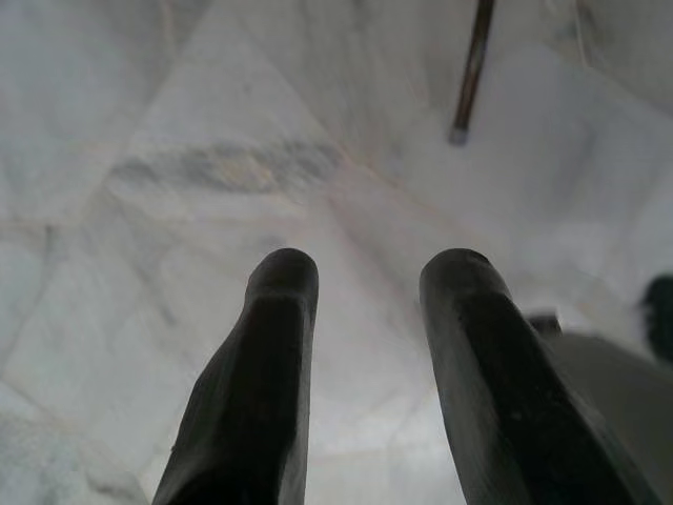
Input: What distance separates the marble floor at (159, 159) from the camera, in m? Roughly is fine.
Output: 0.66 m.
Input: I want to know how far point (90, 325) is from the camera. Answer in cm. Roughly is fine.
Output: Somewhere near 68 cm.
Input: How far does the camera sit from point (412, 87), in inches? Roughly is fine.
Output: Approximately 24 in.
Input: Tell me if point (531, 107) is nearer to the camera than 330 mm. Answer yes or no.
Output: no
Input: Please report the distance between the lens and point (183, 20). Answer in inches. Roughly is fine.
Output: Approximately 26 in.
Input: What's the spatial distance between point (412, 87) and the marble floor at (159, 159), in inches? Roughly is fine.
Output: Somewhere around 15 in.
